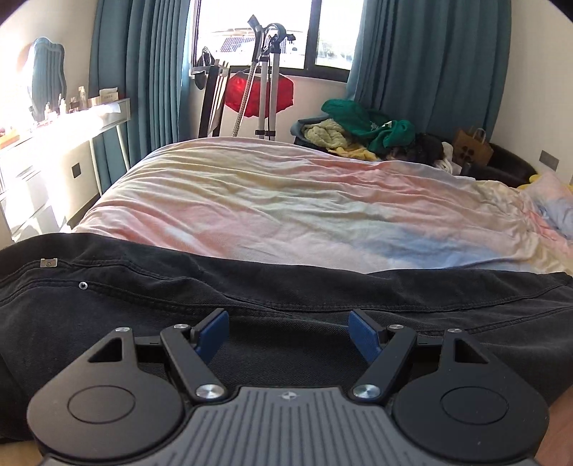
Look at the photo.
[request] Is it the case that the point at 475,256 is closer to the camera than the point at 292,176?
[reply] Yes
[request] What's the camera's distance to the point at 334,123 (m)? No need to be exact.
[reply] 1.5 m
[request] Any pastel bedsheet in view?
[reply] Yes
